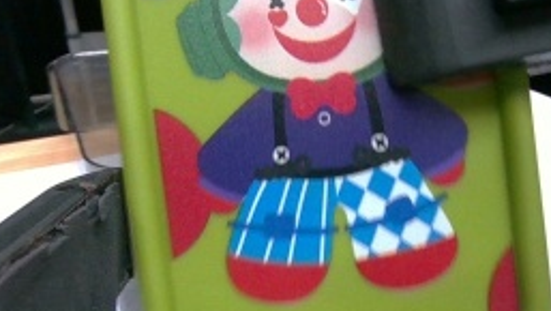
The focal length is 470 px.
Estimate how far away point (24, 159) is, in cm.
39.1
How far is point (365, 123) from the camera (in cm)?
8.5
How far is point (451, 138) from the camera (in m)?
0.085
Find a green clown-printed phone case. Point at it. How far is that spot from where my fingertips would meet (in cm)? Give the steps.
Where the fingertips would meet: pixel (356, 202), depth ≈ 11.4 cm
Green clown-printed phone case: pixel (335, 198), depth ≈ 8.6 cm
Ahead = object depth − fingertip depth = 8.6 − 11.4 = -2.8 cm
Right of the fingertips ≈ -0.6 cm
Down from the fingertips ≈ -0.3 cm
Distance = √(ahead² + right² + down²) = √((-2.8)² + (-0.6)² + (-0.3)²) = 2.9 cm
